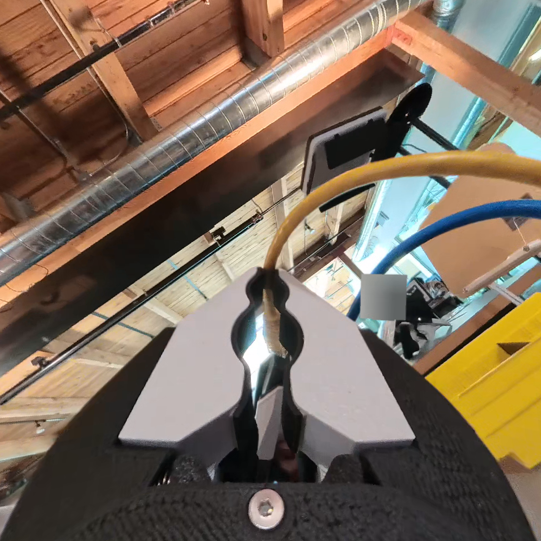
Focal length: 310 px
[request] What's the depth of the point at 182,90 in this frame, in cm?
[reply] 279.0 cm
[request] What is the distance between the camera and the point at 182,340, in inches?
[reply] 3.5 in
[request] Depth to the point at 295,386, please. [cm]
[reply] 7.4 cm
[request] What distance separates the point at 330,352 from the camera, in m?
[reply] 0.085 m
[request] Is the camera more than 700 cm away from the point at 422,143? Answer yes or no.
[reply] no
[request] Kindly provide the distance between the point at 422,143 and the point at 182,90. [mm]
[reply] 3647 mm
